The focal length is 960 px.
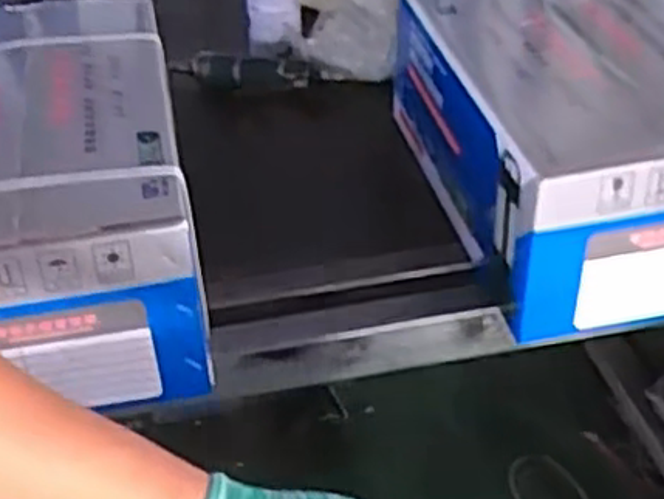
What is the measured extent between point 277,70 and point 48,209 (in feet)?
1.645

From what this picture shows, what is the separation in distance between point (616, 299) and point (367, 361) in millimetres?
212

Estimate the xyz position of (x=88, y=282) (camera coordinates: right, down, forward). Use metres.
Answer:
(-0.170, 0.023, 0.664)

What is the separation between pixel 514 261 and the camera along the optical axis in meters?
0.746

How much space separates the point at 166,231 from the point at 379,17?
53.9cm

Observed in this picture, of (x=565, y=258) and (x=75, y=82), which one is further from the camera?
(x=75, y=82)

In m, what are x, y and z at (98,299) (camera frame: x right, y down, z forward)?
(-0.165, 0.036, 0.673)

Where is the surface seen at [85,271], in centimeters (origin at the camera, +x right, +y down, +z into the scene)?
(-17.1, 1.6, 66.0)

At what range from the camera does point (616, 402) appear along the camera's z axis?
1.633m

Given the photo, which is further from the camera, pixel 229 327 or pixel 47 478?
pixel 229 327

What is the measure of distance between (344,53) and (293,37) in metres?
0.074

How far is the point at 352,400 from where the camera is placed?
1.768 m

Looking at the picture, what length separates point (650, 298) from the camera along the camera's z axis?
2.569 ft

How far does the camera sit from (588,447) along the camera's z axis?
5.517 ft

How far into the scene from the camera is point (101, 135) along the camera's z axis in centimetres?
74.8

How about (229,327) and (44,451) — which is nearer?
(44,451)

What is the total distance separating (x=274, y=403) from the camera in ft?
5.884

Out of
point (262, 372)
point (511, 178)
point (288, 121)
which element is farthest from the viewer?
point (288, 121)

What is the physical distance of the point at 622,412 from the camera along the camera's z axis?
5.215 ft

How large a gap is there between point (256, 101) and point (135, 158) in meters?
0.406

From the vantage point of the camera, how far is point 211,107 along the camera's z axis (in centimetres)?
112.1

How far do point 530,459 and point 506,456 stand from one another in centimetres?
8.8

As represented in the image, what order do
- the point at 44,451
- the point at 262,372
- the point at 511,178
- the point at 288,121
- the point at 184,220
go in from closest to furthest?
the point at 44,451 → the point at 184,220 → the point at 511,178 → the point at 262,372 → the point at 288,121
